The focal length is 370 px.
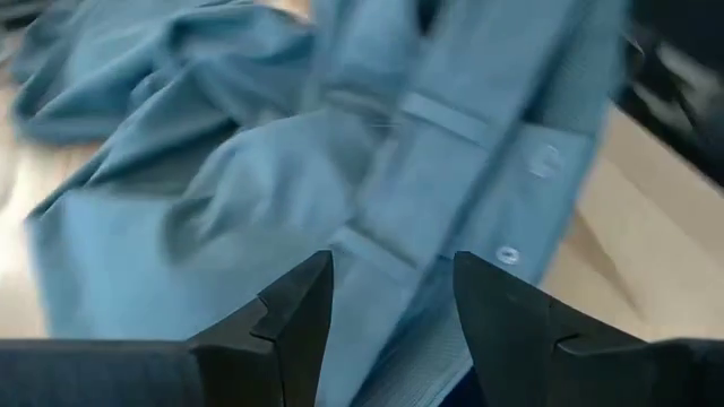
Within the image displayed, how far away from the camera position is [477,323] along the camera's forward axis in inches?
3.45

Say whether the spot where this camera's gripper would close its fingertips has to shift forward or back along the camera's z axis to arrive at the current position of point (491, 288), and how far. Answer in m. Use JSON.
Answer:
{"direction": "back", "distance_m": 0.029}

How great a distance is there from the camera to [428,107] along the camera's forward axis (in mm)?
182

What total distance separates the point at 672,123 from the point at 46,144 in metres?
0.565

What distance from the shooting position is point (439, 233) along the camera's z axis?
17.1cm

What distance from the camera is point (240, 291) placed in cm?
19.1

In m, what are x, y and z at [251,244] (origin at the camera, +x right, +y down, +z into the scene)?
(-0.063, 0.021, 0.205)

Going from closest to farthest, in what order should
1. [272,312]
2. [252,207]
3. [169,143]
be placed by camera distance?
[272,312]
[252,207]
[169,143]

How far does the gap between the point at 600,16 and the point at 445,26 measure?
7.1 centimetres

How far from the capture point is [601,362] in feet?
0.165

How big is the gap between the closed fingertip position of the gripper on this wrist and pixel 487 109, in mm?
103

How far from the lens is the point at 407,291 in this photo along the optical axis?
0.551ft

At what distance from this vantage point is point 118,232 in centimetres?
21.4

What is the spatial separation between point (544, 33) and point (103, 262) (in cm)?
26.3

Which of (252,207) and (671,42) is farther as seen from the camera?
(671,42)

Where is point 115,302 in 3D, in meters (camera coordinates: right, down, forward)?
(-0.137, 0.053, 0.200)

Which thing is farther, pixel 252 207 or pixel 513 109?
pixel 252 207

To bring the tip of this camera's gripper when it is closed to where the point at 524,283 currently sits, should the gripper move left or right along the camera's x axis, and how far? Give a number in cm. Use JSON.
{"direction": "right", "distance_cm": 2.6}

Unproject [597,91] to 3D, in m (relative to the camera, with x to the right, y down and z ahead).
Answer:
(0.108, -0.054, 0.169)

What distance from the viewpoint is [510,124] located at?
0.171m

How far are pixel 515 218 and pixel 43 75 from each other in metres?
0.469

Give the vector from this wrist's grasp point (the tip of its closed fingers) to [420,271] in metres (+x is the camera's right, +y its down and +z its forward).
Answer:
(0.016, 0.011, 0.059)

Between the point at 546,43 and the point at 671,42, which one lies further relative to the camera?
the point at 671,42

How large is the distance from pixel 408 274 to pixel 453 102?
86mm

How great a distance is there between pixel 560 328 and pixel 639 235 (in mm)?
253

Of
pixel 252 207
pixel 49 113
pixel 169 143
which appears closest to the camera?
pixel 252 207

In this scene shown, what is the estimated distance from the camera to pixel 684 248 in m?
0.250
